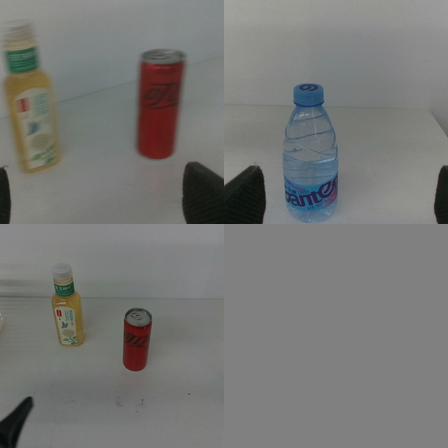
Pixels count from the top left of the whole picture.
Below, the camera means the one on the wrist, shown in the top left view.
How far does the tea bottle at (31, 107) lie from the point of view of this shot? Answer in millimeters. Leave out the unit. 369
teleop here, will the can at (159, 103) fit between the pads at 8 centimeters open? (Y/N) Y
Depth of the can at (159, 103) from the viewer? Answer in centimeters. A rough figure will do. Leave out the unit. 36
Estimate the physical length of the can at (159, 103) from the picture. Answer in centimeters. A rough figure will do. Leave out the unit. 15
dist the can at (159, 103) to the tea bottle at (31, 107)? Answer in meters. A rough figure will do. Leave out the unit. 0.16
